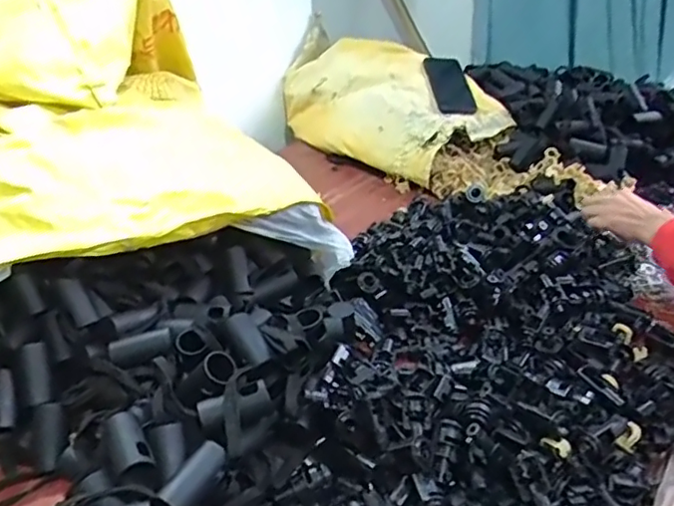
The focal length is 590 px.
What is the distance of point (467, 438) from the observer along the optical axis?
50.3 centimetres

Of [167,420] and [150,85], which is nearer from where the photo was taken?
[167,420]

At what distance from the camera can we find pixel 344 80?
1270 millimetres

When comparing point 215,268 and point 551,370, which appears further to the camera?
point 215,268

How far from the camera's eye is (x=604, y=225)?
0.818 m

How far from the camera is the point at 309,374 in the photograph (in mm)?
562

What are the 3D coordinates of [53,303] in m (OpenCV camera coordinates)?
(-0.295, 0.052, 0.614)

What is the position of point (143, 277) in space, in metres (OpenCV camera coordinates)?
(-0.218, 0.027, 0.663)

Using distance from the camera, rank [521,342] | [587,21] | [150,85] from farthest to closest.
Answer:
[587,21] → [150,85] → [521,342]

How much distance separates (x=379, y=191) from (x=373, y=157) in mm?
66

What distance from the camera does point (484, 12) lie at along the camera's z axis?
5.628 ft

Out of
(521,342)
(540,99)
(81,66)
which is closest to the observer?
(521,342)

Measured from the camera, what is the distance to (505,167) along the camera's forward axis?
1071 millimetres

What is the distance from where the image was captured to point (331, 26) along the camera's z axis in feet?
7.864

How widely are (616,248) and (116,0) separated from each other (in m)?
0.791

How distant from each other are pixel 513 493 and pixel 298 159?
2.875 feet

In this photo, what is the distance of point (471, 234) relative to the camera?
2.631 feet

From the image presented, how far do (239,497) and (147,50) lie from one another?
2.413ft

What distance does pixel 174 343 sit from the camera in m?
0.581

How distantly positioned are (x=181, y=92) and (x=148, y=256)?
42.5cm

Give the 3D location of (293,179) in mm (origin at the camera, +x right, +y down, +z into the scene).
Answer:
(-60, -102, 821)

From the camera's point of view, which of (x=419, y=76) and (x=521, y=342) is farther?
(x=419, y=76)

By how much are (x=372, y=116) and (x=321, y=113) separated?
0.692 ft
